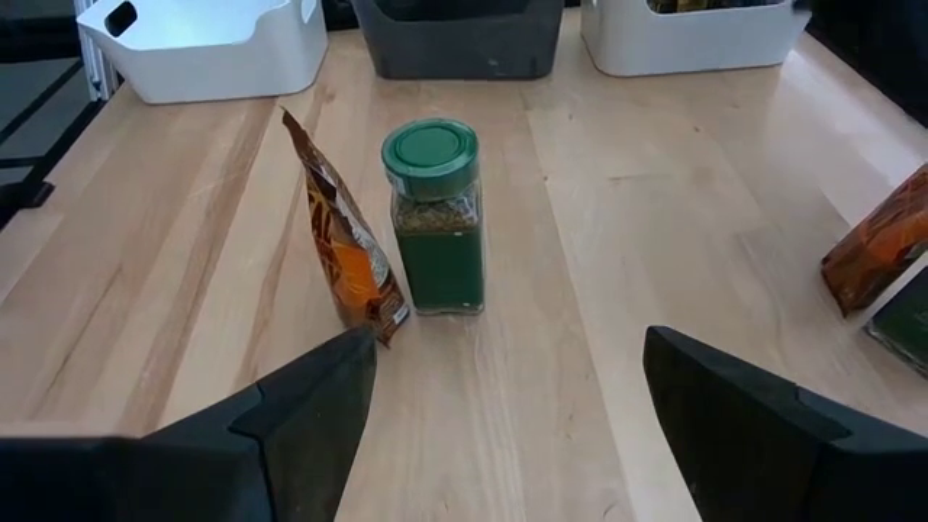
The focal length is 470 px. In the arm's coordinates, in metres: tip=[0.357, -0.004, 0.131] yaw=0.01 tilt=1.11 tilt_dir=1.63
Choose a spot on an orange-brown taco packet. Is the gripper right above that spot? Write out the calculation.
Orange-brown taco packet: at (371, 305)
Going straight down, the gripper lands at: (525, 513)
Offset right in the image ≈ -0.070 m
Offset up in the image ≈ 0.090 m
Image right, in the arm's axes = (cos(yaw), sin(yaw)) = (cos(0.01), sin(0.01)) = (1.000, 0.010)
Image up, in the arm's axes = (-sin(yaw), cos(yaw)) = (-0.010, 1.000)
Move = offset right × image right + offset up × image up = -0.070 × (1.000, 0.010) + 0.090 × (-0.010, 1.000) = (-0.071, 0.089) m
Target = tip + move = (0.357, -0.004) + (-0.071, 0.089) = (0.286, 0.085) m
Length of the move = √((-0.071)² + 0.089²) = 0.114 m
Lined up (within 0.02 m)? 0.114 ≥ 0.02, so no
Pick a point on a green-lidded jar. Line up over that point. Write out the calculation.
Green-lidded jar: at (429, 147)
Going straight down, the gripper lands at: (525, 513)
Offset right in the image ≈ -0.030 m
Offset up in the image ≈ 0.123 m
Image right, in the arm's axes = (cos(yaw), sin(yaw)) = (cos(0.01), sin(0.01)) = (1.000, 0.010)
Image up, in the arm's axes = (-sin(yaw), cos(yaw)) = (-0.010, 1.000)
Move = offset right × image right + offset up × image up = -0.030 × (1.000, 0.010) + 0.123 × (-0.010, 1.000) = (-0.031, 0.123) m
Target = tip + move = (0.357, -0.004) + (-0.031, 0.123) = (0.326, 0.119) m
Length of the move = √((-0.031)² + 0.123²) = 0.127 m
Lined up to begin with (within 0.02 m)? 0.127 ≥ 0.02, so no
